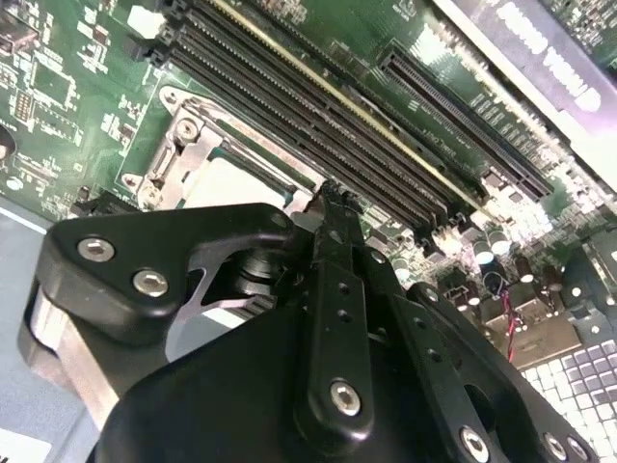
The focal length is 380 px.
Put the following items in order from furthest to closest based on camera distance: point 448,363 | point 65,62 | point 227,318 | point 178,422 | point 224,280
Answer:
point 227,318 → point 65,62 → point 224,280 → point 448,363 → point 178,422

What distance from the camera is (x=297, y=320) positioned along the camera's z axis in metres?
0.083

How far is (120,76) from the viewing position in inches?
6.17

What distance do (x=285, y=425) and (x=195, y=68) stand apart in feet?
0.435

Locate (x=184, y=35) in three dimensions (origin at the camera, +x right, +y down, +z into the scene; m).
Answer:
(-0.044, -0.071, 0.138)

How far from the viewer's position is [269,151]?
16.8 cm

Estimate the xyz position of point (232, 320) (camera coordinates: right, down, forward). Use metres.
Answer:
(-0.050, 0.061, 0.258)

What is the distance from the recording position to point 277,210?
11.4 cm

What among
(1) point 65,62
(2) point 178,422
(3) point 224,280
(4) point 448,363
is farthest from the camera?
(1) point 65,62

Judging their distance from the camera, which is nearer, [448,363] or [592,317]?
[448,363]

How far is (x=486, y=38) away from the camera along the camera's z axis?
6.8 cm

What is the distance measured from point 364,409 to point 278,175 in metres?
0.126

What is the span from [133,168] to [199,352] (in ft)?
0.481

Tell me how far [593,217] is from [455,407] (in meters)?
0.149

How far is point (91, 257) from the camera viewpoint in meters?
0.068

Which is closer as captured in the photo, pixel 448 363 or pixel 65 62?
pixel 448 363

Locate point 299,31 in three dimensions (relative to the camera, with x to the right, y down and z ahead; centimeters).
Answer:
(-0.3, -7.1, 13.6)

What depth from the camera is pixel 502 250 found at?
7.06 inches

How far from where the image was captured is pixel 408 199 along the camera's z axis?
0.568 feet

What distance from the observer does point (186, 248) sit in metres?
0.082

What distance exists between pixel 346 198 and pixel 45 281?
112mm

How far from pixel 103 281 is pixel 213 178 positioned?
115 mm

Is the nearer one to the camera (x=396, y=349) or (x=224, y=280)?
(x=396, y=349)
